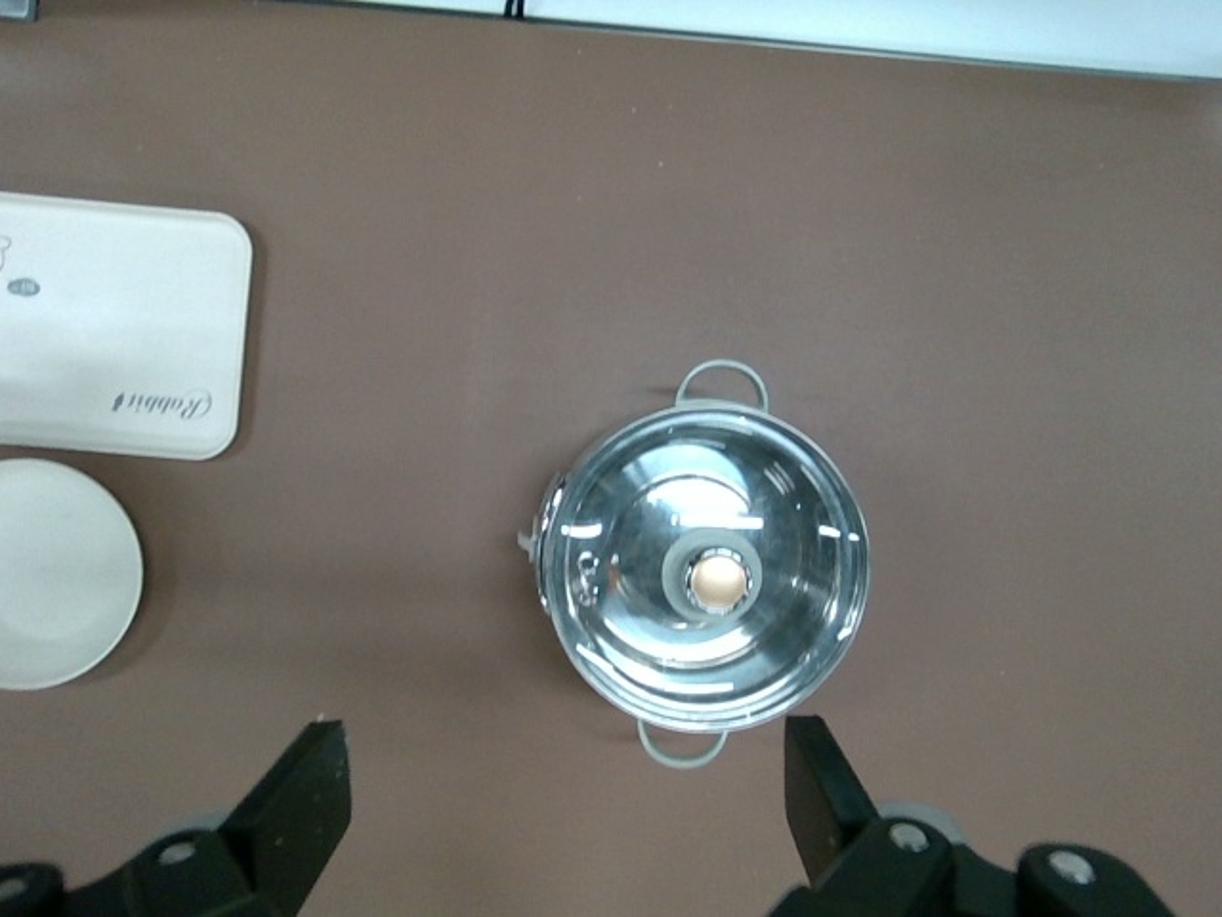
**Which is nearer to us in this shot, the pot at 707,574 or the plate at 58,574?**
pot

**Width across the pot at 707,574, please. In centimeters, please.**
24.7

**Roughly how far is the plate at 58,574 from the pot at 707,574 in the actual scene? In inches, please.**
22.8

